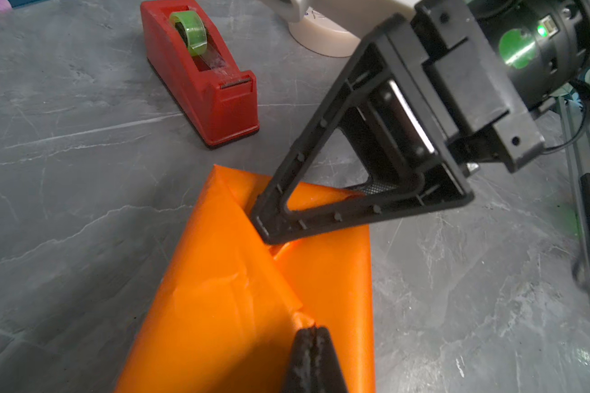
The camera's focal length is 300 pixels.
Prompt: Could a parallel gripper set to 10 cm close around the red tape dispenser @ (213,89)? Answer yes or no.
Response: Yes.

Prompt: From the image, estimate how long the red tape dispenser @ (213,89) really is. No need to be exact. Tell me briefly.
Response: close to 16 cm

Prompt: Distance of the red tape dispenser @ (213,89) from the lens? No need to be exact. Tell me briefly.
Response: Roughly 27 cm from the viewpoint.

